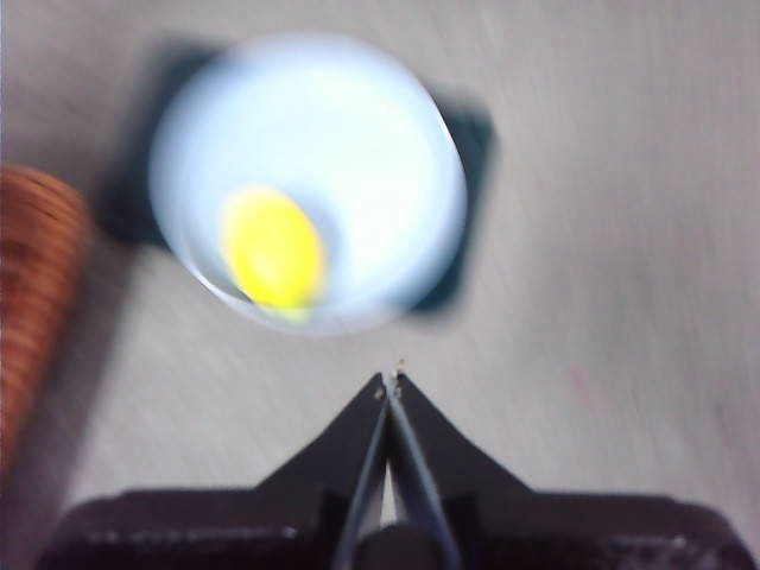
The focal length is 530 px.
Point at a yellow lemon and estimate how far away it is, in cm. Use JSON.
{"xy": [273, 254], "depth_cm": 31.6}
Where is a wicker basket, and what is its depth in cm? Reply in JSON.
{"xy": [45, 226], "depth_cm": 33.3}
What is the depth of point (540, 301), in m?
0.366
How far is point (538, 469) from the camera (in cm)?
33.3
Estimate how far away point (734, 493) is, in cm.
32.6
